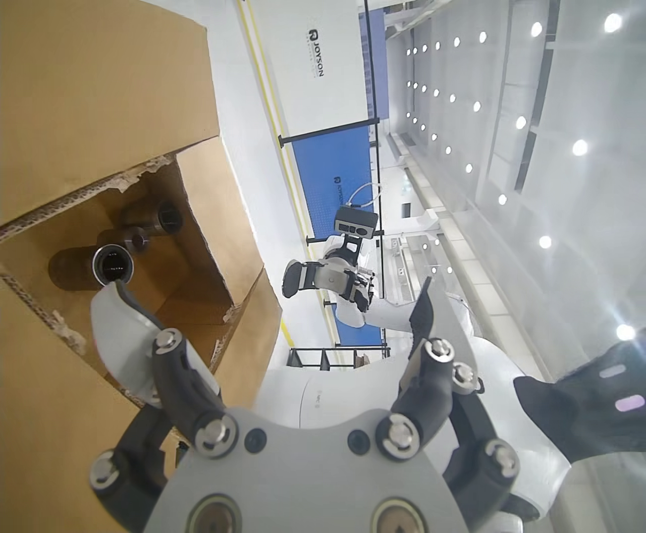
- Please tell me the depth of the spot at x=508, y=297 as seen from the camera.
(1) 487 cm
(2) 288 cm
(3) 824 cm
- 1
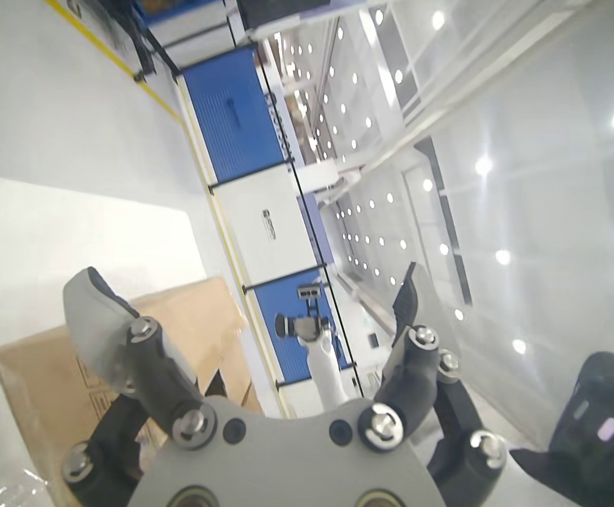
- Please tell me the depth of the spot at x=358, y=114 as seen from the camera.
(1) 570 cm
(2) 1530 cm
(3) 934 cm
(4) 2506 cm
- 1
